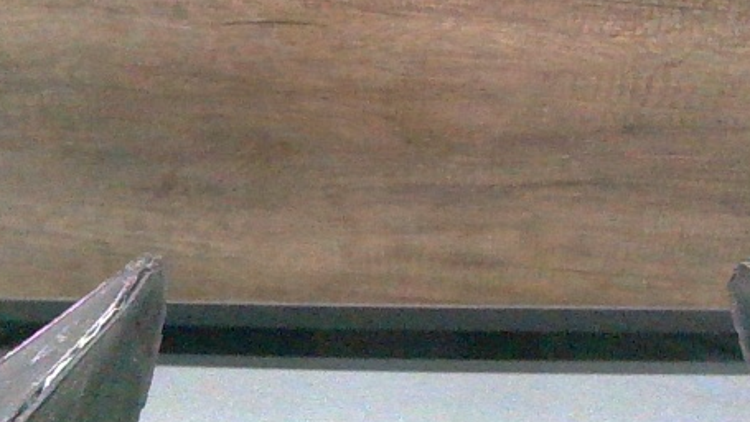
* **the wood-grain board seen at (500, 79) depth along approach from the fingertips:** 36.3 cm
